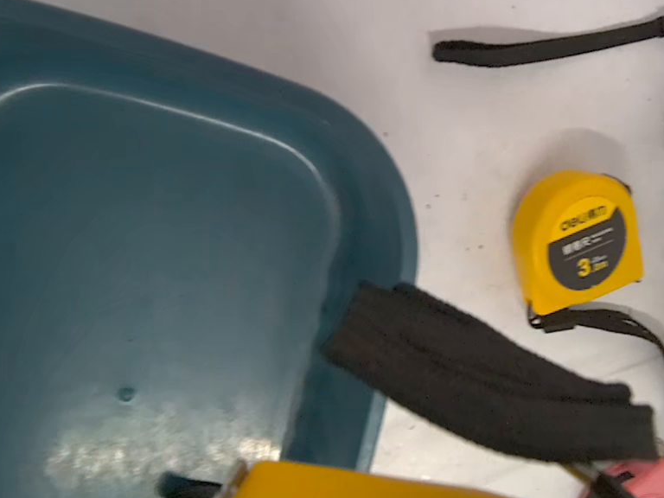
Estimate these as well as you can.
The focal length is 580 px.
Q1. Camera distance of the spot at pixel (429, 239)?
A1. It's about 10 in away.

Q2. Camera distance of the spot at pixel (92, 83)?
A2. It's about 8 in away.

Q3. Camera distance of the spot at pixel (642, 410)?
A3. It's about 3 in away.

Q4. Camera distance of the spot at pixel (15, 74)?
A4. It's about 8 in away.

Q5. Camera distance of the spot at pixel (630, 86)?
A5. It's about 10 in away.

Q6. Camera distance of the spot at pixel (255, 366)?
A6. It's about 10 in away.

